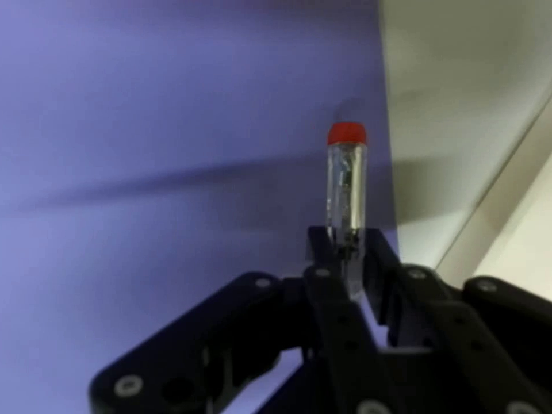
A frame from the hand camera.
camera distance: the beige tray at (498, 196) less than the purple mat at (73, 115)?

Nope.

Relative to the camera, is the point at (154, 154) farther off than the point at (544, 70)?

Nope.

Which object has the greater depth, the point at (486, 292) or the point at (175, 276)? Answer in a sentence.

The point at (175, 276) sits farther back.

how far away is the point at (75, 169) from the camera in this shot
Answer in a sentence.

I'd estimate 6.9 inches.

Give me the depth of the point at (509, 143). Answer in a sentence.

It's 8.7 inches away.

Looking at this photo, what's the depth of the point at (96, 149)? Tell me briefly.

Around 6.9 inches.

